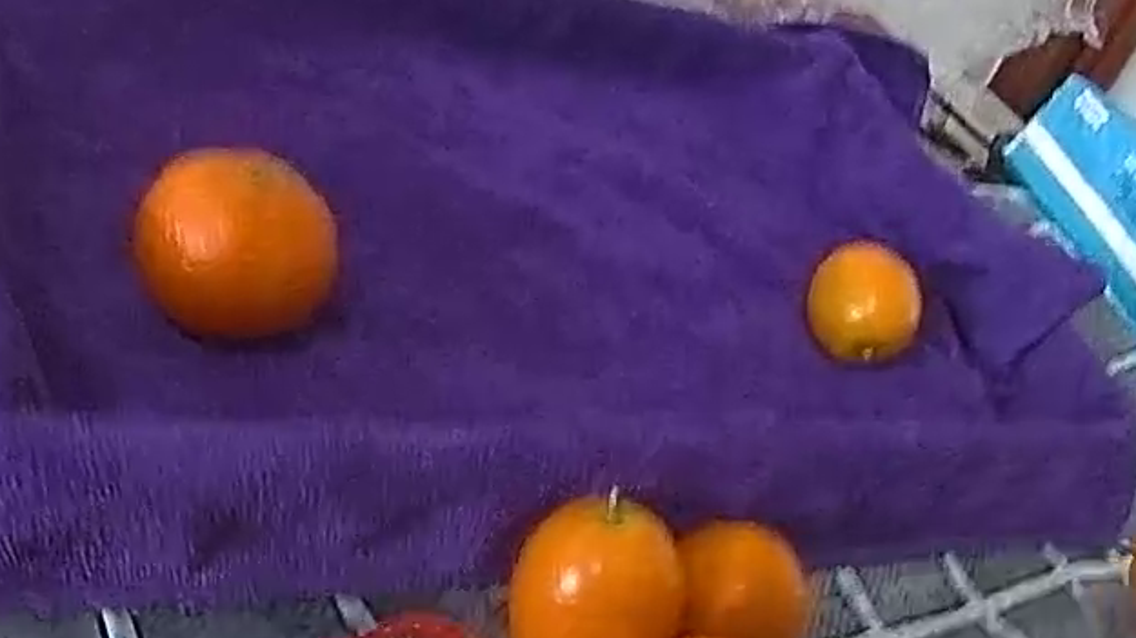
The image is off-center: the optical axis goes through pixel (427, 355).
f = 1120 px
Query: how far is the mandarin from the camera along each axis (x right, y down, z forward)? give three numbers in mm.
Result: [-34, -30, 209]
